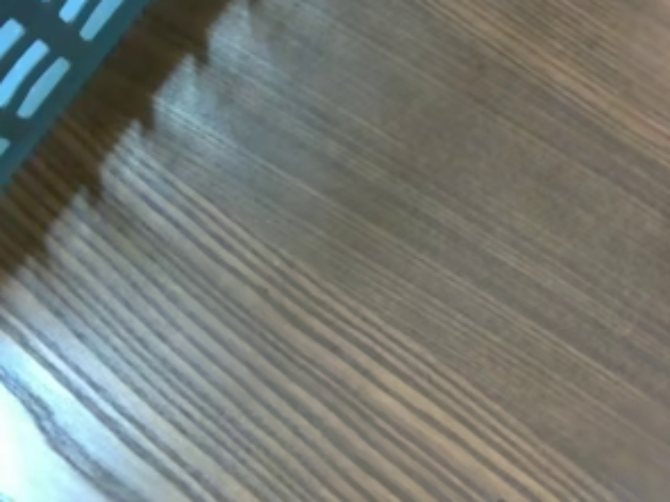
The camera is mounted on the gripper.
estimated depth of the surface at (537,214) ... 12.0 in.
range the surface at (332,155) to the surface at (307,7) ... 2.6 in.
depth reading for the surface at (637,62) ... 12.1 in.
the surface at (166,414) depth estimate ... 12.1 in.
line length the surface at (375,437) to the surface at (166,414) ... 3.4 in.
